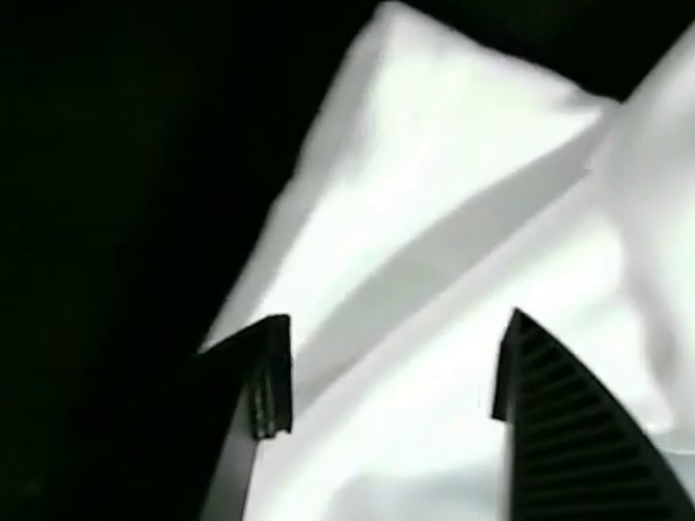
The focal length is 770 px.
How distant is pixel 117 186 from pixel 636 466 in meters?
0.136

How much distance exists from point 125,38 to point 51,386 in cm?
9.0

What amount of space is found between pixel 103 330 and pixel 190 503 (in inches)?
4.54

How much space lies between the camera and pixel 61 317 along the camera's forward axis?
19.5cm

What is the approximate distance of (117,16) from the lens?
17.7 cm

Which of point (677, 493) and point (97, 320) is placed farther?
point (97, 320)

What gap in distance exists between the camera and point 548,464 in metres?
0.096

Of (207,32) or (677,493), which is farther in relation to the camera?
(207,32)

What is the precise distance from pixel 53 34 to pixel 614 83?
0.432ft

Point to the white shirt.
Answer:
[509, 176]

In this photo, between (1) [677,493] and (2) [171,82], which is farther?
(2) [171,82]

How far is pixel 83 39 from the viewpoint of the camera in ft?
0.587

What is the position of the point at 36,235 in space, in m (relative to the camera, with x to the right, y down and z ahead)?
(-0.077, -0.006, 0.191)

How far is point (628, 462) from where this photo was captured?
96 millimetres

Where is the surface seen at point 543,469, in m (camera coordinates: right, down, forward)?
(0.024, 0.026, 0.095)

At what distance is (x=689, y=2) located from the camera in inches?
6.93

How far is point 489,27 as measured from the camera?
17.6 cm

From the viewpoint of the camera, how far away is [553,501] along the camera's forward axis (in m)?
0.090
